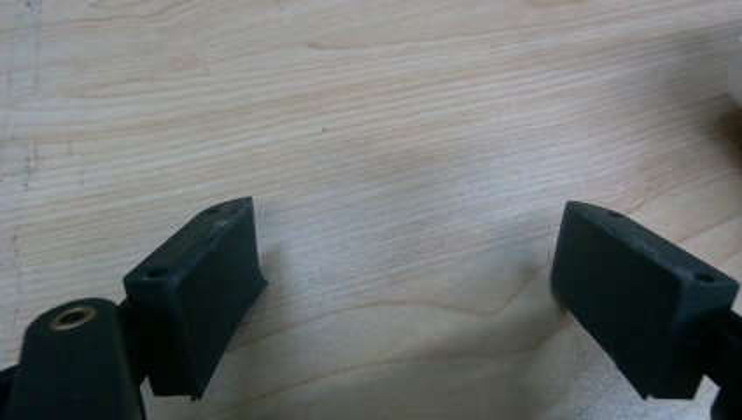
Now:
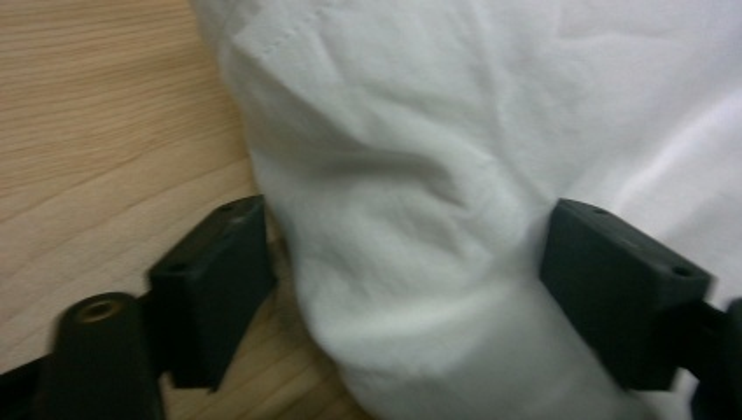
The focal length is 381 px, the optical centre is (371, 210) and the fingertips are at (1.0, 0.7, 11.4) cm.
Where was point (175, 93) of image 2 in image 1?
[649, 139]
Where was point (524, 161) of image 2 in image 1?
out of view
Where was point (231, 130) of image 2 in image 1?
[718, 181]
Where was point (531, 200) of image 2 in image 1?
out of view
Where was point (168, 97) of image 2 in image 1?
[643, 143]
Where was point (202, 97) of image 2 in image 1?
[675, 144]
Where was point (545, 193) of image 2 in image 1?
out of view
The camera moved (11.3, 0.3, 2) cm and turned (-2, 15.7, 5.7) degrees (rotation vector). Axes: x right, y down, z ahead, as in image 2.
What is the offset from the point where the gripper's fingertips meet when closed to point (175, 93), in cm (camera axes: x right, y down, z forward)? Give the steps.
Same point in image 1: (649, 139)
Lens distortion: small
With the camera's turn undone = (649, 139) rotated by (2, -15.7, -5.7) degrees = (507, 117)
Shift in x = 507 − 175 = 332 px
Pixels from centre = 507 − 371 = 136 px
Depth = (focal length × move right − pixels from centre × move ahead) ÷ shift = (381 × 11.3 − 136 × 2) ÷ 332 = (4305.3 − 272) ÷ 332 = 4033.3 ÷ 332 = 12.1 cm
Right of the camera = (x − centre x) × depth ÷ focal length = (175 − 371) × 12.1 ÷ 381 = -6.2 cm
Down from the camera = (y − centre y) × depth ÷ focal length = (93 − 210) × 12.1 ÷ 381 = -3.7 cm
Offset = (right, down, depth) − fingertips = (-6.2, -3.7, 12.1) − (1.0, 0.7, 11.4) = (-7.2, -4.4, 0.7) cm
Between the fingers? no
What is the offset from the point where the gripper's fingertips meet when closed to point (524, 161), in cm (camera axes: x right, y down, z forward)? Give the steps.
Same point in image 1: out of view, so can't triangulate
Depth ≈ 11.5 cm
Right of the camera = (x − centre x) × depth ÷ focal length = (524 − 371) × 11.5 ÷ 381 = 4.6 cm
Down from the camera = (y − centre y) × depth ÷ focal length = (161 − 210) × 11.5 ÷ 381 = -1.5 cm
Offset = (right, down, depth) − fingertips = (4.6, -1.5, 11.5) − (1.0, 0.7, 11.4) = (3.6, -2.2, 0.1) cm
Between the fingers? no
